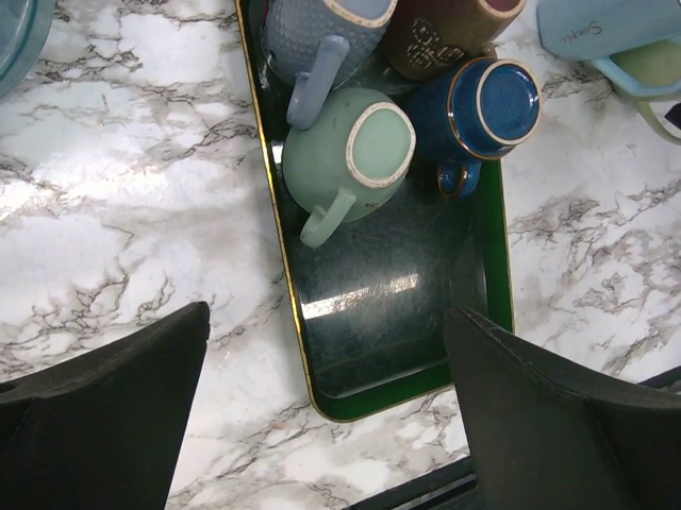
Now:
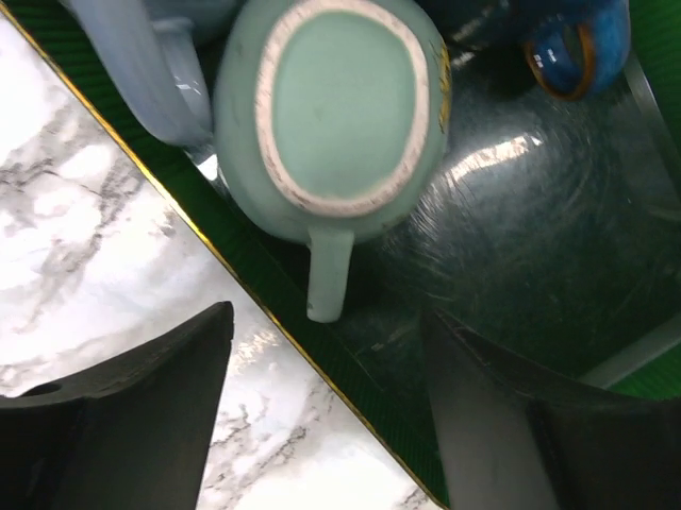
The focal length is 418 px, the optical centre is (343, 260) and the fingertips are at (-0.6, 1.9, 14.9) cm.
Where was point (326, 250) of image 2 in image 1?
[343, 200]
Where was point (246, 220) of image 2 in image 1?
[282, 183]
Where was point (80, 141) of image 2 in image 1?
[216, 98]
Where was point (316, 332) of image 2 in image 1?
[293, 257]
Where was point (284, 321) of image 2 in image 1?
[284, 241]
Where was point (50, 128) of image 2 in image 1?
[205, 84]
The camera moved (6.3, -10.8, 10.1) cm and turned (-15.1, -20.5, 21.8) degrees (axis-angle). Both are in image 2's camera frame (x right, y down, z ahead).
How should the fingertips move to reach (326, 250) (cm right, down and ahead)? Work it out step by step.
In image 1: (343, 200)
Lens distortion: small
Without the rotation = (343, 200) rotated by (15.1, 20.5, -21.8) degrees = (453, 49)
Shift in y = 49 − 250 = -201 px
Pixels from centre = 49 − 260 = -211 px
Depth = (focal length × move down − pixels from centre × move ahead) / shift = (418 × (-10.8) − (-211) × 10.1) / (-201) = (-4514.4 − (-2131.1)) / (-201) = -2383.3 / (-201) = 11.9 cm
Right of the camera = (x − centre x) × depth / focal length = (326 − 343) × 11.9 / 418 = -0.5 cm
Down from the camera = (y − centre y) × depth / focal length = (250 − 260) × 11.9 / 418 = -0.3 cm
From the fingertips = (right, down, depth) − fingertips = (-0.5, -0.3, 11.9) − (-0.6, 1.9, 14.9) = (0.1, -2.2, -3.0) cm
Between the fingers? no
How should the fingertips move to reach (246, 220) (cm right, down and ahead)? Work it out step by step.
In image 1: (282, 183)
Lens distortion: small
Without the rotation = (282, 183) rotated by (15.1, 20.5, -21.8) degrees = (383, 64)
Shift in y = 64 − 220 = -156 px
Pixels from centre = 64 − 260 = -196 px
Depth = (focal length × move down − pixels from centre × move ahead) / shift = (418 × (-10.8) − (-196) × 10.1) / (-156) = (-4514.4 − (-1979.6)) / (-156) = -2534.8 / (-156) = 16.2 cm
Right of the camera = (x − centre x) × depth / focal length = (246 − 343) × 16.2 / 418 = -3.8 cm
Down from the camera = (y − centre y) × depth / focal length = (220 − 260) × 16.2 / 418 = -1.6 cm
From the fingertips = (right, down, depth) − fingertips = (-3.8, -1.6, 16.2) − (-0.6, 1.9, 14.9) = (-3.2, -3.5, 1.3) cm
Between the fingers? no
